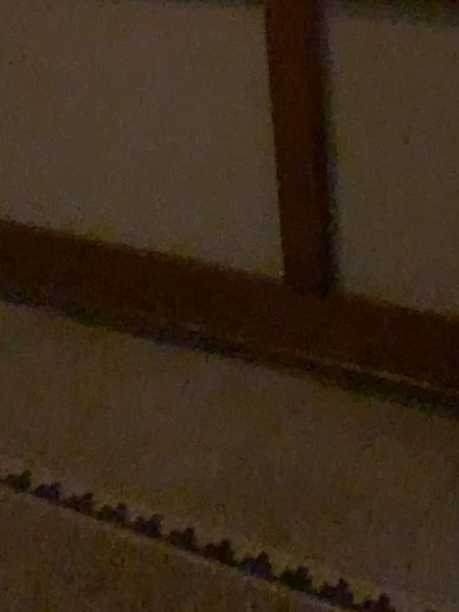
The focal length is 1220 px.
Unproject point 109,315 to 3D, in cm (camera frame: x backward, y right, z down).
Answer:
(-302, -29, 2)

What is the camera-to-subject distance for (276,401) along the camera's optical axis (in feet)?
8.67

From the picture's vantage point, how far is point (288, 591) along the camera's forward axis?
2.11m

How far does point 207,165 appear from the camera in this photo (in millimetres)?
2717

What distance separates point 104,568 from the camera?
2.21 m

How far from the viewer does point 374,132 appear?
2.43 metres

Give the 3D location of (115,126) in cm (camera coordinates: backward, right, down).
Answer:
(-283, -26, -42)

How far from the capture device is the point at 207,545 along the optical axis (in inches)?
88.2

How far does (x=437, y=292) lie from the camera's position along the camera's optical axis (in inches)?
98.4

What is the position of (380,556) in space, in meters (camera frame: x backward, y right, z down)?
(-2.16, 0.26, 0.43)

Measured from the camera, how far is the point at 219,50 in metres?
2.57

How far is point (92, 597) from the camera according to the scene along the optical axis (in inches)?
84.6
